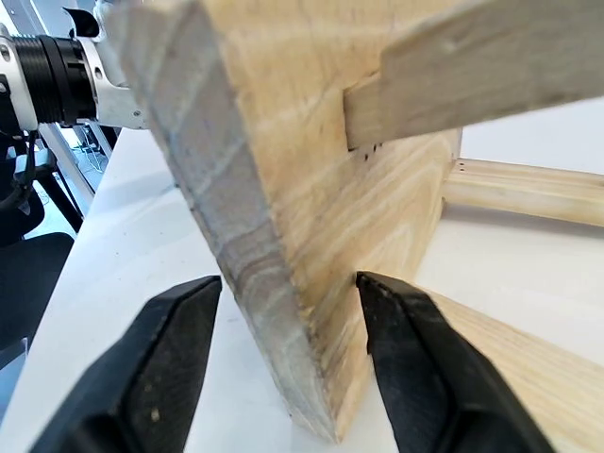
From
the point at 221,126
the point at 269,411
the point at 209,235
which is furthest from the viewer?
the point at 269,411

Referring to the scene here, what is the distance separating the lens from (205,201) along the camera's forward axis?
0.075m

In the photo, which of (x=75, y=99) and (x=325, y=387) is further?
(x=75, y=99)

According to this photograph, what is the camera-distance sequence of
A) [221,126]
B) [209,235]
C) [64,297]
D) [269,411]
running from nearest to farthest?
[221,126] < [209,235] < [269,411] < [64,297]

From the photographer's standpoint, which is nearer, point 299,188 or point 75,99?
point 299,188

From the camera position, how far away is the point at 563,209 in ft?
0.586

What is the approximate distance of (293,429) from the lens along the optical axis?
123 millimetres

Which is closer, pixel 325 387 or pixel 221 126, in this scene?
pixel 221 126

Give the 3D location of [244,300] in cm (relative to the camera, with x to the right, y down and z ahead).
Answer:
(-1.6, 1.5, 9.1)

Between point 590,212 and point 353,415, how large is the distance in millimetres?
187

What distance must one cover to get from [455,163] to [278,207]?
19.6cm

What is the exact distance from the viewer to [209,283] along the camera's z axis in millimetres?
87

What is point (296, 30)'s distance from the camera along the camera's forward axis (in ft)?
0.203

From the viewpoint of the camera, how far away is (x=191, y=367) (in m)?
0.076

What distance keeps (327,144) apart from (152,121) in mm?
44

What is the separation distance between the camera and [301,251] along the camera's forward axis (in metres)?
0.073

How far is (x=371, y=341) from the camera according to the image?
8.4 cm

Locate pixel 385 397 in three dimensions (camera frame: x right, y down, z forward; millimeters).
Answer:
(24, 39, 77)

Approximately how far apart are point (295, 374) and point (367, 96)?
0.284 ft

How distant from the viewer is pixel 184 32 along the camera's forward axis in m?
0.054

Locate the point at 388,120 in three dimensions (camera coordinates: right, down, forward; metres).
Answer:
(0.022, -0.032, 0.069)

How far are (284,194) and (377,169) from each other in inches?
1.81

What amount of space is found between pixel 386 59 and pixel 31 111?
0.288 m
